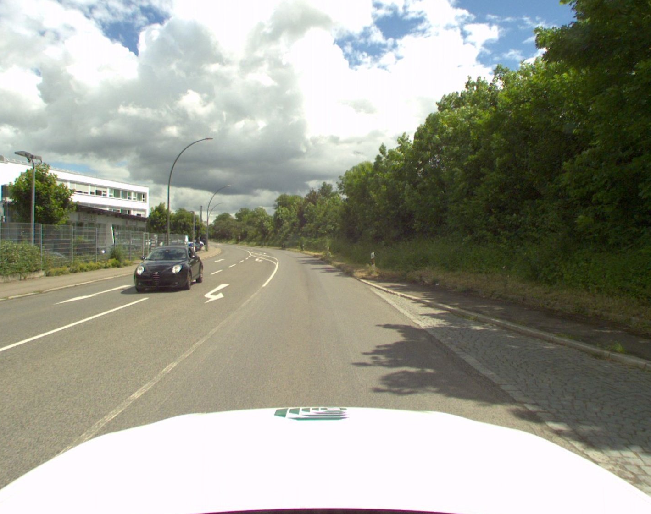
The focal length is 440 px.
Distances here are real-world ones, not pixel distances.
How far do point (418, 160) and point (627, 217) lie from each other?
1469 centimetres

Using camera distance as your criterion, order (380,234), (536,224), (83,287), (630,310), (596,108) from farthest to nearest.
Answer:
1. (380,234)
2. (83,287)
3. (536,224)
4. (630,310)
5. (596,108)

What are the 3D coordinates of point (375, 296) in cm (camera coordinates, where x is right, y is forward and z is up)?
(138, 1262, -106)

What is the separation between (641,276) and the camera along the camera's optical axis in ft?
30.2

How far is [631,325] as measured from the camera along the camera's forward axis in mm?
7851

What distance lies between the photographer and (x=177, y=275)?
13.9 metres

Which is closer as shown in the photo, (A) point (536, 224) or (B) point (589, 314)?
(B) point (589, 314)

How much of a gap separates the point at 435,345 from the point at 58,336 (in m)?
5.96

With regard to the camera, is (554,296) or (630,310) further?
(554,296)

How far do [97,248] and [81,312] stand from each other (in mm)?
14543

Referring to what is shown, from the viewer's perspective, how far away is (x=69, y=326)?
793 cm

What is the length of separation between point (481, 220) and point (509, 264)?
7.94 feet

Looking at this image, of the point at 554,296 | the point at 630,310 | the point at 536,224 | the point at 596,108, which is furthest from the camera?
the point at 536,224

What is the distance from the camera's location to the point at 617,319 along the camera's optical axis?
851 centimetres

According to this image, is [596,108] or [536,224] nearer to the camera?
[596,108]

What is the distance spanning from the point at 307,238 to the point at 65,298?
187 ft

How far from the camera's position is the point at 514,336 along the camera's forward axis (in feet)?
24.2

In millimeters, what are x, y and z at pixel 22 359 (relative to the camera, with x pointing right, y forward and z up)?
(-3970, 5680, -1317)

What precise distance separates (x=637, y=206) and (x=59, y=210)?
2254 cm

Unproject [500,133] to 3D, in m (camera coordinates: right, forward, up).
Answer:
(5.53, 14.31, 3.91)

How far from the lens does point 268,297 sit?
12423 mm

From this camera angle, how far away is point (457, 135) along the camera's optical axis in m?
19.0

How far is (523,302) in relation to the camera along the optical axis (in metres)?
10.9
